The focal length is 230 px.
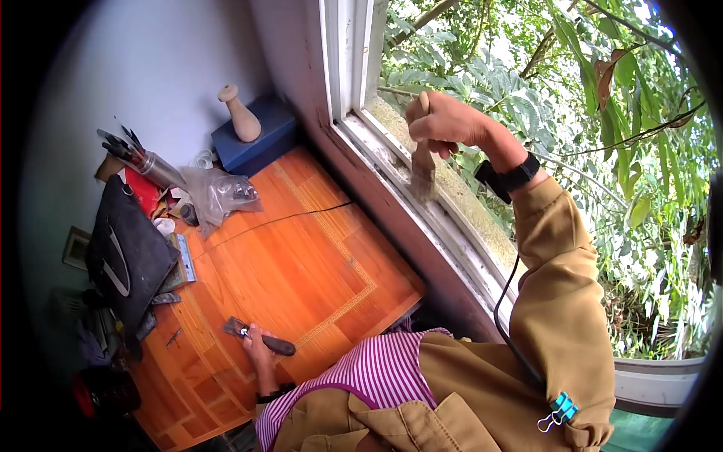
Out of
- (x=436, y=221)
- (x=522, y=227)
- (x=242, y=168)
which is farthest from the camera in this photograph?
(x=242, y=168)

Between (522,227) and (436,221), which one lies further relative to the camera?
(436,221)

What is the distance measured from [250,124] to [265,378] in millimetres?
526

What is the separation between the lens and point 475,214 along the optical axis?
1.443 ft

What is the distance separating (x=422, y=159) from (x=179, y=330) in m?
0.736

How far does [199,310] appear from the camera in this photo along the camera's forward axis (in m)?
0.445

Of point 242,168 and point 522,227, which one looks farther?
point 242,168

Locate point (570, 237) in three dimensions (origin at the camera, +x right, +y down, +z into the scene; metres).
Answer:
(0.229, 0.010, 0.197)

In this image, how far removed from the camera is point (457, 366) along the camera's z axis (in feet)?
0.611

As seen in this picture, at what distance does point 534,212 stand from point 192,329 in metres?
0.757

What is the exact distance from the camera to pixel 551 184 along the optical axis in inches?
8.31

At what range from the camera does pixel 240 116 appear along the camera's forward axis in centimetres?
37.0

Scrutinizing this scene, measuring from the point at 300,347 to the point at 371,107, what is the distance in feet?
1.844

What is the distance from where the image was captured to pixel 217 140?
44.2cm

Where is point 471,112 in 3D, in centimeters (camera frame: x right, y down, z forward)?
(11.4, -13.6, 23.0)

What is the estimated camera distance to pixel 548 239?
221 millimetres

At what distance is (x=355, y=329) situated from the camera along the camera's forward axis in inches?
18.70

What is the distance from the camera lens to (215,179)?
44.9 cm

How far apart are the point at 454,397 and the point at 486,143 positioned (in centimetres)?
25.7

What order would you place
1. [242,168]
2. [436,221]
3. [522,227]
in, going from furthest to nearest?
[242,168]
[436,221]
[522,227]

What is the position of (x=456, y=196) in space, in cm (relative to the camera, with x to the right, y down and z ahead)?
(16.6, -6.4, 44.2)

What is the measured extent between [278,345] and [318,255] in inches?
8.75
